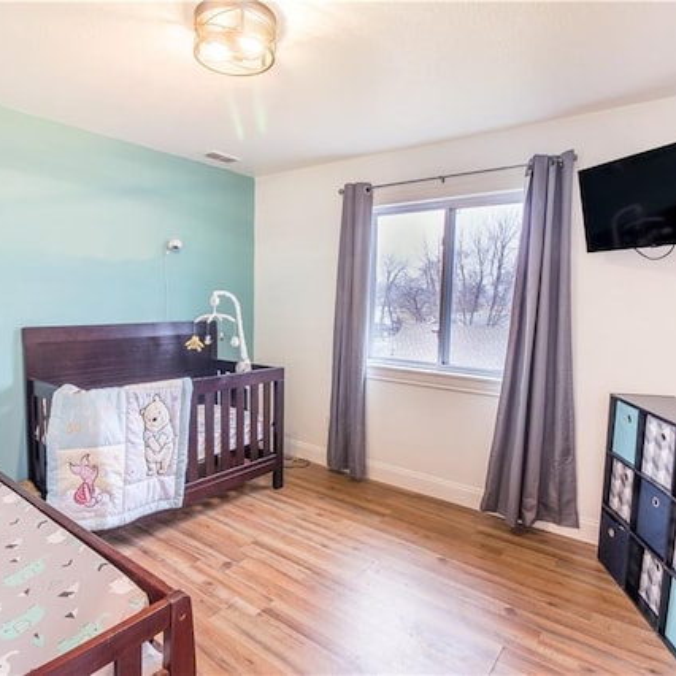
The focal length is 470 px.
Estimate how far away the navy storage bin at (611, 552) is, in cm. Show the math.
Edge pixels: (604, 510), (622, 585)
Real span ~ 37.8 cm
Apparent span = sqrt((622 - 604)**2 + (585 - 510)**2) = 77 px
Depth = focal length * real span / apparent span = 470 * 37.8 / 77 = 230.7 cm
